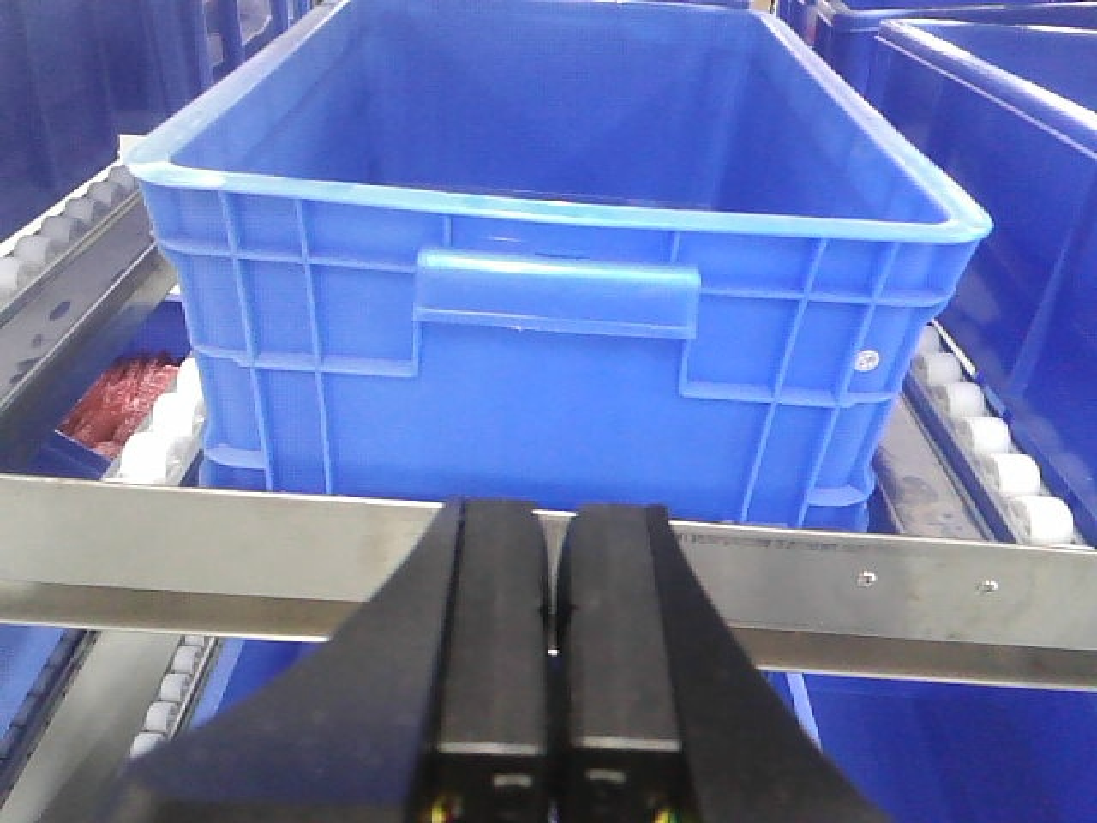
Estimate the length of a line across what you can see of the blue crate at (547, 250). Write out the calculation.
Real size ≈ 29.9 cm
Edge pixels: (155, 224), (956, 278)
Apparent size = √((956 − 155)² + (278 − 224)²) = 803 px
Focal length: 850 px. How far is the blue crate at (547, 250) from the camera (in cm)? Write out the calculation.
Depth = focal length × real size ÷ apparent size = 850 × 29.9 ÷ 803 = 31.7 cm
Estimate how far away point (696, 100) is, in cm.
67.3
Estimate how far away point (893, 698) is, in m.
0.84
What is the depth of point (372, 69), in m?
0.65
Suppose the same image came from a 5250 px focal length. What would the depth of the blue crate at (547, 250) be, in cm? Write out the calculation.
Depth = focal length × real size ÷ apparent size = 5250 × 29.9 ÷ 803 = 195.5 cm
